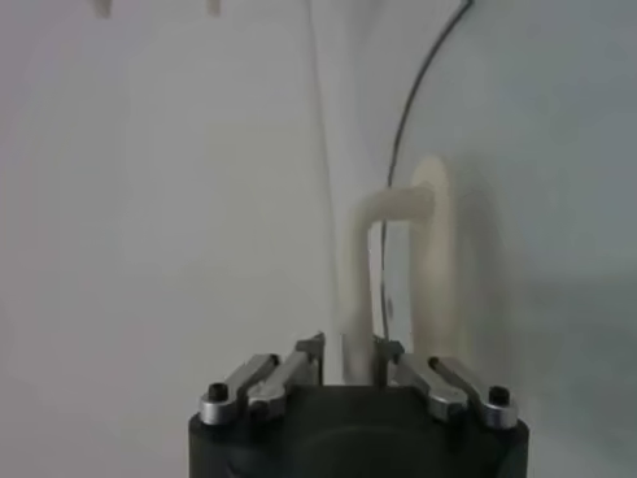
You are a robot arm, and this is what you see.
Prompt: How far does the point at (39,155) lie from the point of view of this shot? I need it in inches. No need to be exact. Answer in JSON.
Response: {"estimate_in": 20}

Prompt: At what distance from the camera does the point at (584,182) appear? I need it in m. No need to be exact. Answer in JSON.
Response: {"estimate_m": 0.17}

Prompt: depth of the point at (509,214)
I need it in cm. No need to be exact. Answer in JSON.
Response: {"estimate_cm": 22}

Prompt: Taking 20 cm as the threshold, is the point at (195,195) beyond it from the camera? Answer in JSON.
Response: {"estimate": true}

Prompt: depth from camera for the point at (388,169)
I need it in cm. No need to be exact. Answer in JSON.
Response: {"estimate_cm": 34}

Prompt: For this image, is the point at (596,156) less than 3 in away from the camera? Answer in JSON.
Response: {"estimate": false}

